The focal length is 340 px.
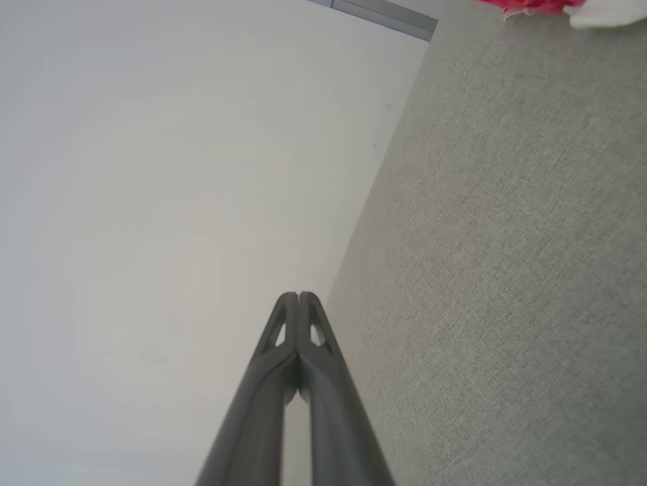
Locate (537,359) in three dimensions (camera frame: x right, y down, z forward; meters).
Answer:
(0.095, 0.052, 0.158)

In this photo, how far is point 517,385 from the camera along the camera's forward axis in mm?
165

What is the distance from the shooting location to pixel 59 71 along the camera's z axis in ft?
1.43

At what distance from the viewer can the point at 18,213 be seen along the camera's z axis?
497mm

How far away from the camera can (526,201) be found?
178mm

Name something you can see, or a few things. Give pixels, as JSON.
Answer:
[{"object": "garment", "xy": [550, 3]}]

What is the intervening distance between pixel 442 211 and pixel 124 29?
0.49 metres

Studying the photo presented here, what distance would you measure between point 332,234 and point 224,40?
0.35 meters

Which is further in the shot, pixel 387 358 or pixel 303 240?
pixel 303 240

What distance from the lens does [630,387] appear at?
12.4cm

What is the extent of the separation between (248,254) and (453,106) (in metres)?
0.42

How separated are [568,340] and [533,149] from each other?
0.308ft

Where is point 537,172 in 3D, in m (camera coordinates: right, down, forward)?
(0.105, -0.035, 0.175)

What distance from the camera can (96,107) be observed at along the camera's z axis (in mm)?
466

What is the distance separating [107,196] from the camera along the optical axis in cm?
51.5

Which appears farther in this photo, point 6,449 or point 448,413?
point 6,449

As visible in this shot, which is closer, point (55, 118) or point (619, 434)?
point (619, 434)

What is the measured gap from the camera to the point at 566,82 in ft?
0.56
